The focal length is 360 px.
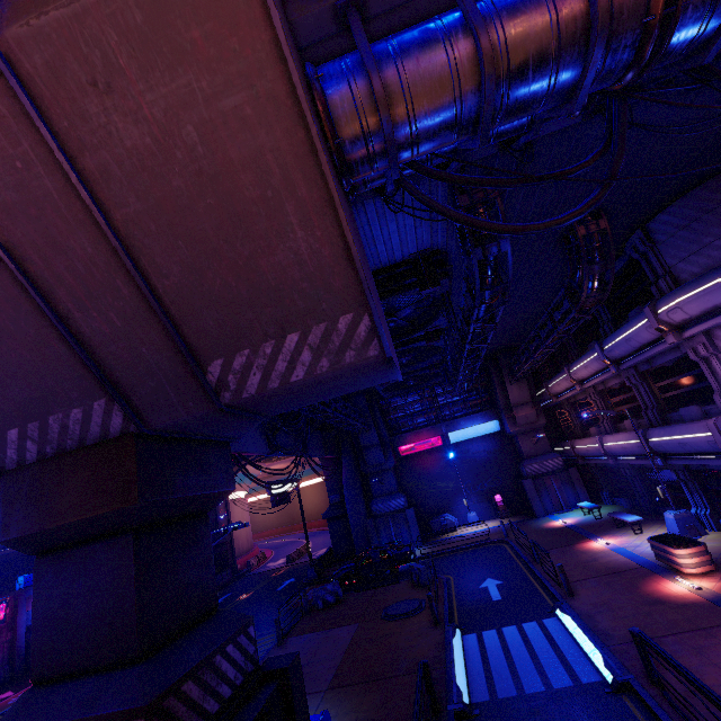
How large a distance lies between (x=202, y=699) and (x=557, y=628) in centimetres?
1121

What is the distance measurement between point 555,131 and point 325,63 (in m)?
6.67

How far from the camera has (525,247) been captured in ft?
47.0

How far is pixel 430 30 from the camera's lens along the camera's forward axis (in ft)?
17.0

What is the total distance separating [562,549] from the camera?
1856 cm

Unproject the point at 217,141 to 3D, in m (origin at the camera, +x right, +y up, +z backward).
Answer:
(-1.65, 2.54, -4.17)

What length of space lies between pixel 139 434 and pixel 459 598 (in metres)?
16.1

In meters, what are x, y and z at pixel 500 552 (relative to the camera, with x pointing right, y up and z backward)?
(8.37, -11.46, -21.52)

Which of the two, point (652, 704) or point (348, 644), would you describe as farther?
point (348, 644)

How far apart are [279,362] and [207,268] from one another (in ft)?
5.41

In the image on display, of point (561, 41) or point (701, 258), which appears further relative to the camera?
point (701, 258)

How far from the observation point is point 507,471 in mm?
31609

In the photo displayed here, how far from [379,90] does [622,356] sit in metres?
18.0

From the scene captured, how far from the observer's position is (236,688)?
21.5 ft

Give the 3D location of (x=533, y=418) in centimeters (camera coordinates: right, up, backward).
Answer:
(1396, -468, -2909)

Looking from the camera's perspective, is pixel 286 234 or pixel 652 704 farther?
pixel 652 704

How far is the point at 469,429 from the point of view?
106 ft

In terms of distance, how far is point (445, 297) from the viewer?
13992 millimetres

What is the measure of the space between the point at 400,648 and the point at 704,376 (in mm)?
15512

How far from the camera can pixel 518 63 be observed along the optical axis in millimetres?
5164

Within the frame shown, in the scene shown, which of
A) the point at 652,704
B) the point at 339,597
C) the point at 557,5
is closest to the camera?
the point at 557,5

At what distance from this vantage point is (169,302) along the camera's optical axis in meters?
5.04

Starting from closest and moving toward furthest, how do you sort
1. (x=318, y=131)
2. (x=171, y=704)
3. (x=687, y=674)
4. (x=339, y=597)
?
(x=318, y=131)
(x=171, y=704)
(x=687, y=674)
(x=339, y=597)
